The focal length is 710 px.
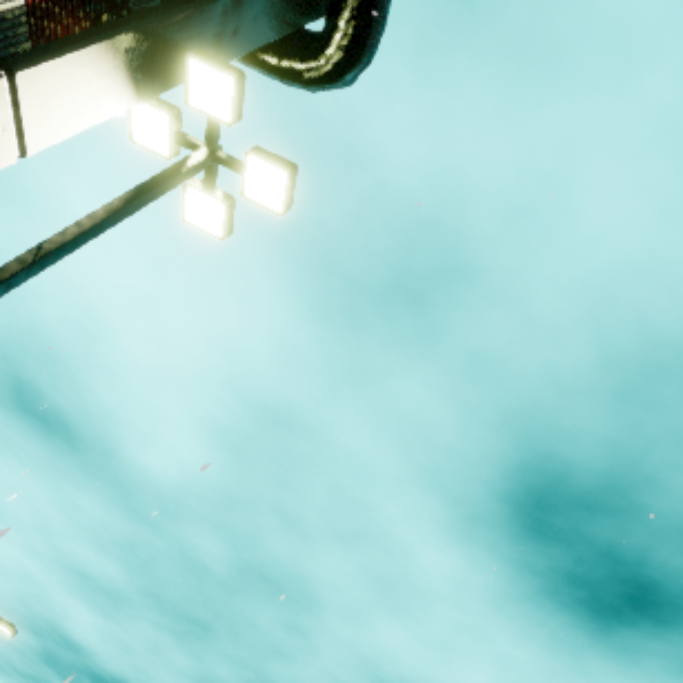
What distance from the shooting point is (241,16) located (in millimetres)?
10432

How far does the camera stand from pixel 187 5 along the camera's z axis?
9.38m

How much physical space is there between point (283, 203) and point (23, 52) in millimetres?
3282

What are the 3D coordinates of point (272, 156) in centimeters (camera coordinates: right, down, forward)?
(-82, -233, 951)

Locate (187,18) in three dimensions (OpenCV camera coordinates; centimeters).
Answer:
(-183, -396, 943)

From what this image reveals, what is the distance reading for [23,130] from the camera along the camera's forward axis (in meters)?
7.89

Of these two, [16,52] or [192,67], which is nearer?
[16,52]

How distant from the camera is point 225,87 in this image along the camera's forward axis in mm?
9133

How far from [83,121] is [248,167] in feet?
6.59

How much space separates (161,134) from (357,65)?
3.93 m

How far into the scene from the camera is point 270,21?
1114 centimetres

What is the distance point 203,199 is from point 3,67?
10.7 ft

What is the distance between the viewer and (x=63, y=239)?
802 cm

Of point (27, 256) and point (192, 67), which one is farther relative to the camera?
point (192, 67)

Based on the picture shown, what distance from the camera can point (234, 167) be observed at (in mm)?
9806

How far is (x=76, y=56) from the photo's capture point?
8.09 meters

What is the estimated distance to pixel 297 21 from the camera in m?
11.8

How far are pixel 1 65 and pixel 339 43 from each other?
236 inches

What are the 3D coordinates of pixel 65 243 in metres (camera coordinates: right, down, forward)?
(-2.86, -0.99, 7.99)

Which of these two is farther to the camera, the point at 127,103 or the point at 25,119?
the point at 127,103

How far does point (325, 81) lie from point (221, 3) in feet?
9.79
